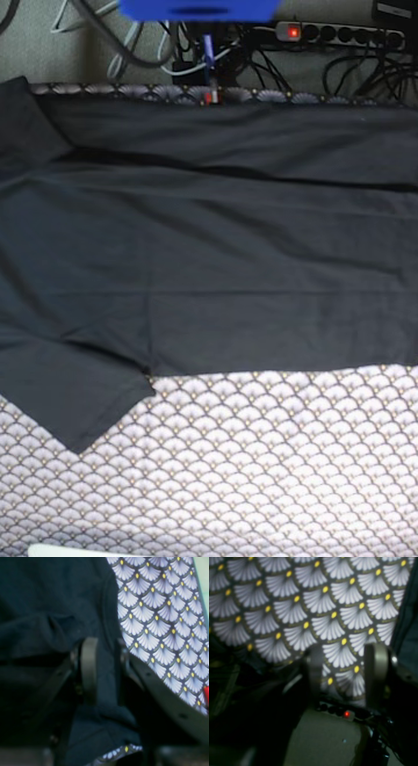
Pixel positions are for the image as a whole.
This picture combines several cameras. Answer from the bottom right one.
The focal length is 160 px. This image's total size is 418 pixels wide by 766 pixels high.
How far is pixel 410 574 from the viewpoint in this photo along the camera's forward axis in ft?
0.47

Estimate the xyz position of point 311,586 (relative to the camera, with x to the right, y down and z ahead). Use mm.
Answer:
(-1, -72, 156)

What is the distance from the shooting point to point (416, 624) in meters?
0.13

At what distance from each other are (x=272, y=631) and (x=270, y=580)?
5.0 centimetres

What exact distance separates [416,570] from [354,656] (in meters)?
0.11

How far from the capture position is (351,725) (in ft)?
3.20

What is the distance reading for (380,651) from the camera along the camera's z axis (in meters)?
0.09

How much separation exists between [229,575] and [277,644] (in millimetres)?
82

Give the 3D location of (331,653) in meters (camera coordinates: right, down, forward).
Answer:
(0.017, -0.007, 0.146)

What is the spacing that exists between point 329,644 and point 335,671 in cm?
2.6

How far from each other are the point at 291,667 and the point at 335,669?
5.9 cm

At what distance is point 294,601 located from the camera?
157 mm

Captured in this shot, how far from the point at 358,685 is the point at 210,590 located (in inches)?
6.47

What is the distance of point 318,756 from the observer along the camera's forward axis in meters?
0.98

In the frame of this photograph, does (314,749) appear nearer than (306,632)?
No

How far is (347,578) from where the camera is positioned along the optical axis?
153mm

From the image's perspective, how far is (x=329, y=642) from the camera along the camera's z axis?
5.84 inches

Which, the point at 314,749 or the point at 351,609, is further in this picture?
the point at 314,749

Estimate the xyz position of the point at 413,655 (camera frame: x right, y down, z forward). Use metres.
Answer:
(0.092, -0.006, 0.130)

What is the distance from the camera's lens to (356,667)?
14.2 cm
